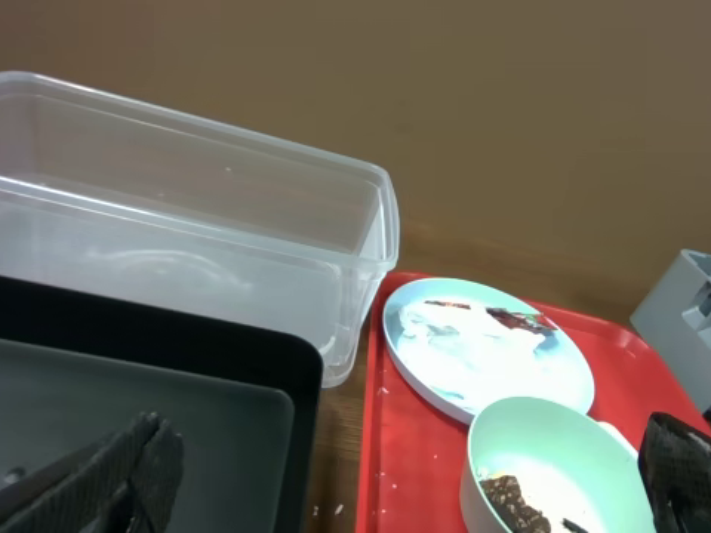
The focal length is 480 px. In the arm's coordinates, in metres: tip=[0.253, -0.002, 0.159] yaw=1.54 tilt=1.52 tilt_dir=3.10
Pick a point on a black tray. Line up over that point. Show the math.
Black tray: pixel (62, 360)
Going straight down, the gripper lands: below the picture
Error right in the picture ~ -0.165 m
Error up in the picture ~ 0.154 m
Picture right, in the arm's axes = (cos(yaw), sin(yaw)) = (cos(1.54), sin(1.54)) = (0.031, 1.000)
Picture up, in the arm's axes = (-sin(yaw), cos(yaw)) = (-1.000, 0.031)
Move = error right * picture right + error up * picture up = -0.165 * (0.031, 1.000) + 0.154 * (-1.000, 0.031) = (-0.159, -0.160) m
Target = tip + move = (0.253, -0.002) + (-0.159, -0.160) = (0.094, -0.162) m
Length of the move = sqrt((-0.159)**2 + (-0.160)**2) = 0.226 m
Lined up before moving (within 0.02 m)? 0.226 >= 0.02, so no
